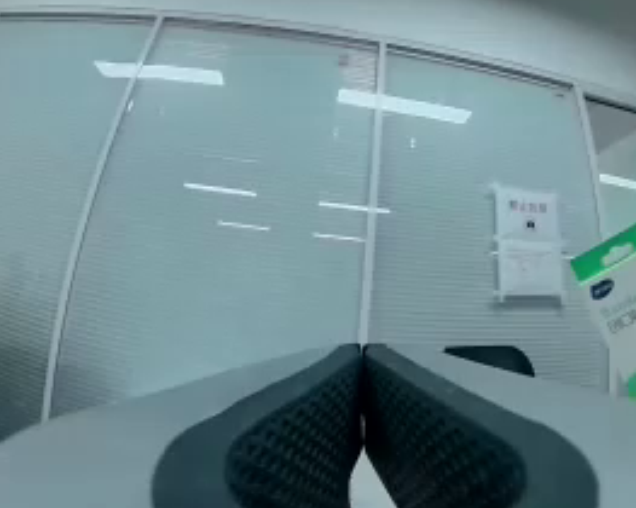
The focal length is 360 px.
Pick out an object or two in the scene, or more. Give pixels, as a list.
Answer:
- bandage box [629,308]

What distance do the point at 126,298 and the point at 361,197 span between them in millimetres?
1025

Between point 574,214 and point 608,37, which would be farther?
point 608,37

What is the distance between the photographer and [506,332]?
144.7cm

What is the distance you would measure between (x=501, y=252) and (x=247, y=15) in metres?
1.71

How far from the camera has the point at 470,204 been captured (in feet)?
5.00

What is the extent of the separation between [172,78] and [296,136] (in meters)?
0.67

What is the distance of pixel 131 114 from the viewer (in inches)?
59.57

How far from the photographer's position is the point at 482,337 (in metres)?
1.44

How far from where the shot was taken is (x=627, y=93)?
1.70 meters

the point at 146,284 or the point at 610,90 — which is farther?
the point at 610,90

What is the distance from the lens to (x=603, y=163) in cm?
163.4

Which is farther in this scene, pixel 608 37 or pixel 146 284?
pixel 608 37

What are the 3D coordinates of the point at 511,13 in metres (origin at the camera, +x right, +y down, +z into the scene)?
(1.189, -1.453, 1.732)

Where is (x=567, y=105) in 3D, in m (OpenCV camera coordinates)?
(1.405, -0.793, 1.654)

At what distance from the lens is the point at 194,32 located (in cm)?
160.0

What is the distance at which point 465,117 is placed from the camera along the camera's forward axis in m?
1.60

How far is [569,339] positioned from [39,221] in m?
2.39
